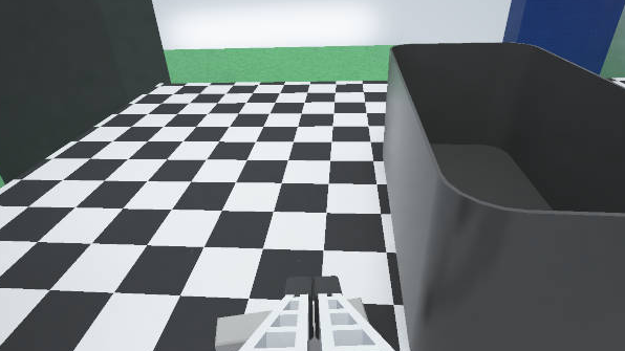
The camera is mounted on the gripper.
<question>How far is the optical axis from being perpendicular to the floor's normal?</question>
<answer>31°</answer>
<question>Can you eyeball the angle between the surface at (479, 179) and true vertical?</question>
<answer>90°</answer>
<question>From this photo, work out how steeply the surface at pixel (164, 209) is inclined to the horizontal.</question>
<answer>0°</answer>
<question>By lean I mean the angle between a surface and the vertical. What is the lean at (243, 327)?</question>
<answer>90°</answer>
